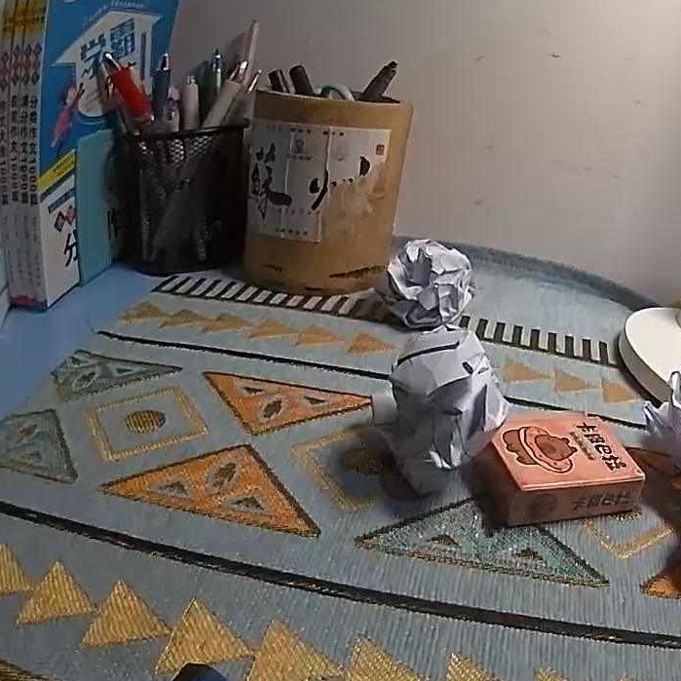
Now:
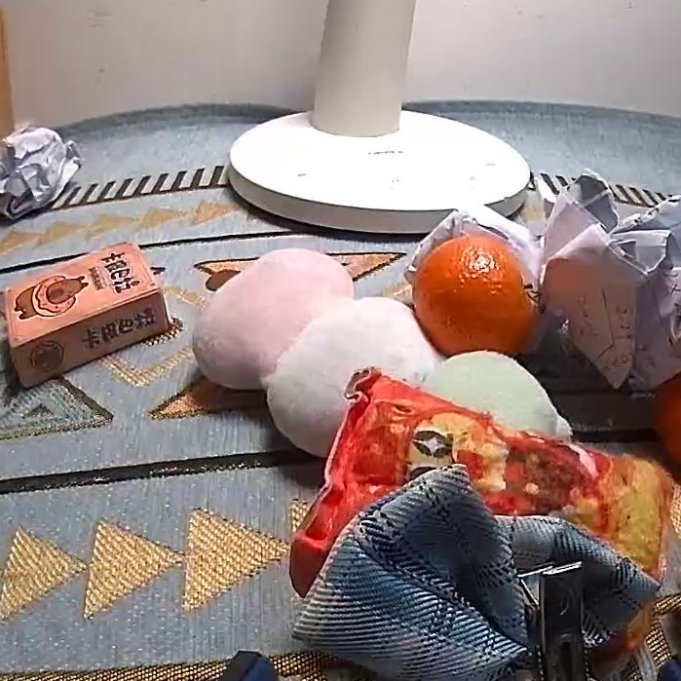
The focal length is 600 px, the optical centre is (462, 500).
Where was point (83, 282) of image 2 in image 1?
[570, 445]
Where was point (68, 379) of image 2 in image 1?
[550, 531]
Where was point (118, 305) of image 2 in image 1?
[613, 481]
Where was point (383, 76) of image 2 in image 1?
out of view
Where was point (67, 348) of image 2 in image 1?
[559, 504]
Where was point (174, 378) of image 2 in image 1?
[649, 559]
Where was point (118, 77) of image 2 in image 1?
[493, 214]
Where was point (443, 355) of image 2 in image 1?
out of view
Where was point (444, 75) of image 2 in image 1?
out of view
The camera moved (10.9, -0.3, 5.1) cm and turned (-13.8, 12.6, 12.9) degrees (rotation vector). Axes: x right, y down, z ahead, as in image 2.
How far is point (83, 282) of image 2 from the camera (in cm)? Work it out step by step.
Same point in image 1: (570, 445)
Lens distortion: too large to triangulate
Depth: about 16.4 cm
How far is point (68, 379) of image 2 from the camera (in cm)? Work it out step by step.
Same point in image 1: (550, 531)
Lens distortion: too large to triangulate
Depth: about 16.3 cm
